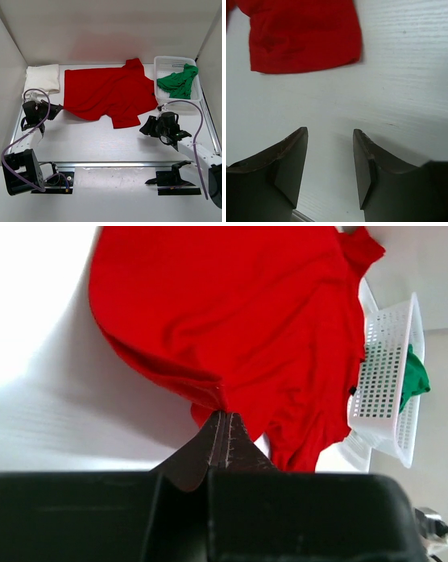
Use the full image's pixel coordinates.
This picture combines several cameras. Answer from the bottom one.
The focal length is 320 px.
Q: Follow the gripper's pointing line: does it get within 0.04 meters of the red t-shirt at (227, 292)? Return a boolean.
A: false
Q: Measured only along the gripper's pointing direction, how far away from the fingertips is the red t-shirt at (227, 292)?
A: ~0.182 meters
